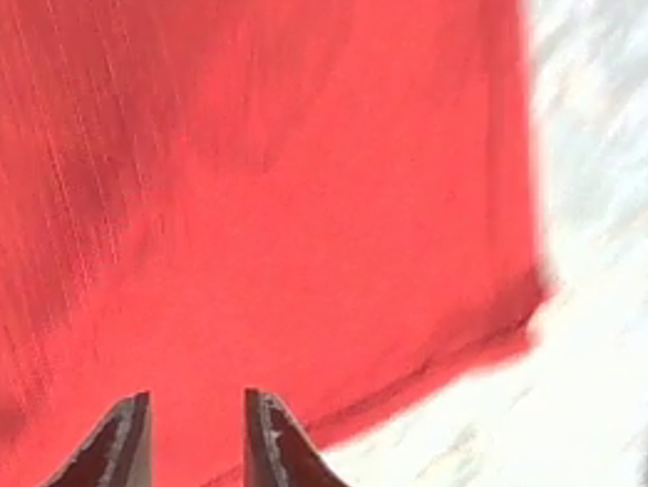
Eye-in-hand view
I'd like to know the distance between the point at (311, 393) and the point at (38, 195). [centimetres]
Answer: 12.1 cm
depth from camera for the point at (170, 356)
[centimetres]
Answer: 27.7 cm
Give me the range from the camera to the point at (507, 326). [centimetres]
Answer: 36.9 cm
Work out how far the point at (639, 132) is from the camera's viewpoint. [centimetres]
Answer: 38.9 cm
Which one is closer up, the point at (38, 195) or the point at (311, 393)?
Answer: The point at (38, 195)
